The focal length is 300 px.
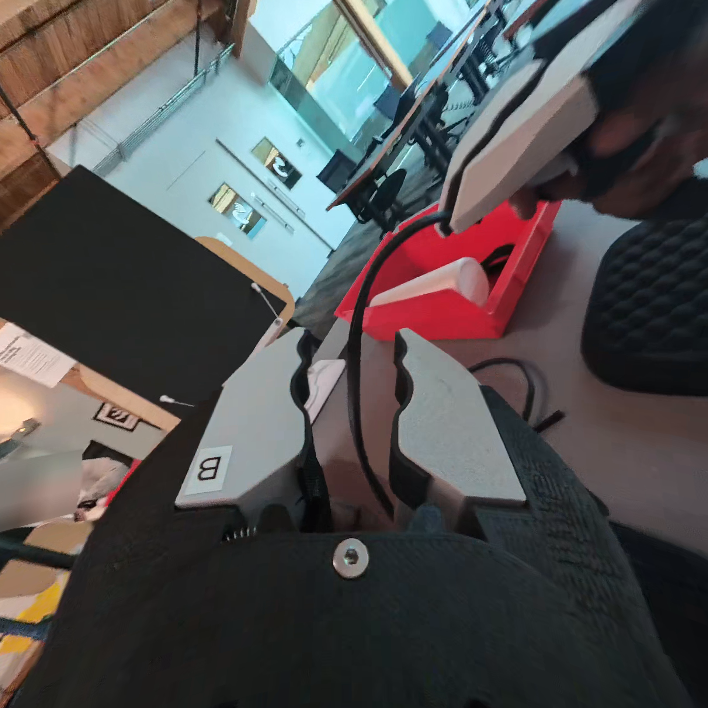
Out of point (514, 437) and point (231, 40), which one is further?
point (231, 40)

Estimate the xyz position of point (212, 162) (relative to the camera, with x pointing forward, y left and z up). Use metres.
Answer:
(4.420, 2.099, 2.845)

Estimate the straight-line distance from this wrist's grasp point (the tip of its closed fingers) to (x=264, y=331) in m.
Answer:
0.47

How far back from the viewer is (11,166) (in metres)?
2.95

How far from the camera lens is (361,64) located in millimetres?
4871

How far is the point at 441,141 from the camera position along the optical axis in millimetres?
3009

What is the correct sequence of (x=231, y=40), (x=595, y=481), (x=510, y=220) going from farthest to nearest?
(x=231, y=40) > (x=510, y=220) > (x=595, y=481)

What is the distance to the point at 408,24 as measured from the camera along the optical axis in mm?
4743

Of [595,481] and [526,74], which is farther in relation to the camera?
[595,481]

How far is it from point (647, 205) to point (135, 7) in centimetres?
547.2

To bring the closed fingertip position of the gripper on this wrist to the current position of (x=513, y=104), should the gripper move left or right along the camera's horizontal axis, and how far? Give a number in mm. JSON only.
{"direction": "right", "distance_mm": 70}

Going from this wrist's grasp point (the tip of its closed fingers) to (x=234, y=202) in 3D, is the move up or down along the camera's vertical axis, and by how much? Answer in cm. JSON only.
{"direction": "up", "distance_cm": 232.1}

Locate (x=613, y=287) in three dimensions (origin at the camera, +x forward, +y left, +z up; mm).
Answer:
(262, -229, 59)

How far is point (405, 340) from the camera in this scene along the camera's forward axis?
0.376ft

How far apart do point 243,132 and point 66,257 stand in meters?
5.41

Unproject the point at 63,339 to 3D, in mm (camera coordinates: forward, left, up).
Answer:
(488, 478, 25)

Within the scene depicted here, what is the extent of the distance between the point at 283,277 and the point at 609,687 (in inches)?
206.11

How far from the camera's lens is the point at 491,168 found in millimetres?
111

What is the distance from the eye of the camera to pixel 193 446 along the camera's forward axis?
74 mm

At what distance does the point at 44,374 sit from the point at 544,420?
2.96 meters

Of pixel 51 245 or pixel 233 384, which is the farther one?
pixel 51 245

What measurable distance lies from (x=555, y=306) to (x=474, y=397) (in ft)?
0.99

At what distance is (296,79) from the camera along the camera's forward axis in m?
4.58

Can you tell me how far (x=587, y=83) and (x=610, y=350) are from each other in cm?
20.6

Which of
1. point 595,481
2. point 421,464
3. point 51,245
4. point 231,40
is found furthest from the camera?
point 231,40

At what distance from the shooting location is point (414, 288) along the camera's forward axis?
0.43m

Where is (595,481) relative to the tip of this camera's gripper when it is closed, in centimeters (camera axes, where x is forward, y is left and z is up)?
(6.6, -17.1, -9.9)
